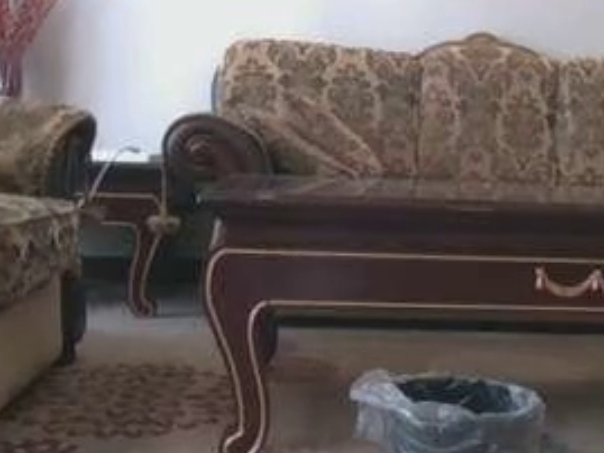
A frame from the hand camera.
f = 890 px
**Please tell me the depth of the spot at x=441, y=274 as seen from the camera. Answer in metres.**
~1.62 metres

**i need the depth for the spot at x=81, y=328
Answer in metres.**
~2.39 metres

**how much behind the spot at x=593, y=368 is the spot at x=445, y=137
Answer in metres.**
~0.97 metres

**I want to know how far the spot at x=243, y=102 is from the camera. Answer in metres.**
~3.37 metres

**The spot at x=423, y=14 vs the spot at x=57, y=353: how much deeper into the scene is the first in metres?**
~1.46 metres

